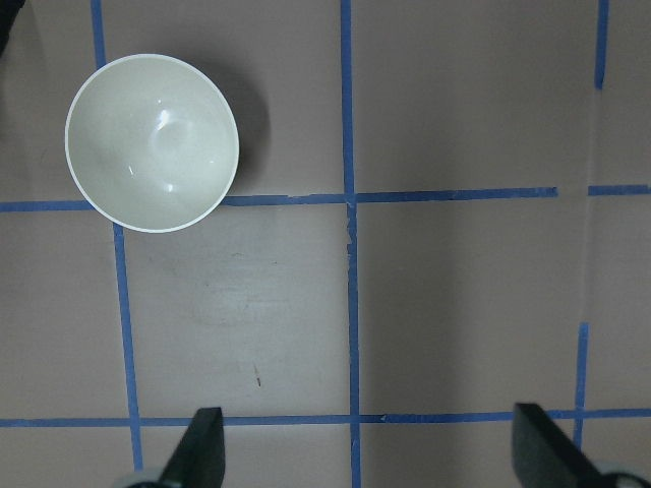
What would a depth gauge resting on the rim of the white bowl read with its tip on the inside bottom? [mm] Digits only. 65
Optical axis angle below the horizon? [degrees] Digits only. 82
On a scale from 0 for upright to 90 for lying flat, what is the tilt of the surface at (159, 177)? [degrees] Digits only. 86
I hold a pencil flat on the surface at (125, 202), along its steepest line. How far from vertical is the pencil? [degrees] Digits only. 19
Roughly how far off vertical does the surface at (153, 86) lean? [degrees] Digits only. 25
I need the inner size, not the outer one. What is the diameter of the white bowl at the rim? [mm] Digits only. 142
